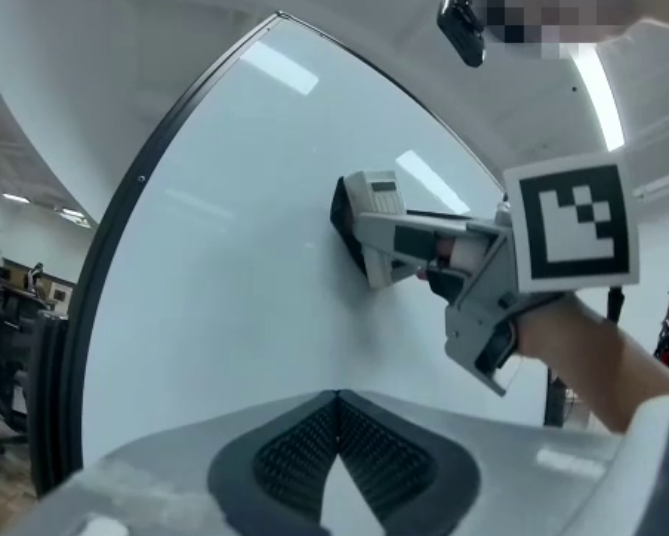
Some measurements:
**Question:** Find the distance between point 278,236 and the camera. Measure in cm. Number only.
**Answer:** 18.8

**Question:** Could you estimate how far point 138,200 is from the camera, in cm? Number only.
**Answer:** 13.2

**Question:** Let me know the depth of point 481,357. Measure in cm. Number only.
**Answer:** 13.5

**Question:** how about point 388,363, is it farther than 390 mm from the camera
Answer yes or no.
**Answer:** no

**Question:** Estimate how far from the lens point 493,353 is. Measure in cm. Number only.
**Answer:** 13.1

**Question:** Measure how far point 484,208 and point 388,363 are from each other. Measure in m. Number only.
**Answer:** 0.475

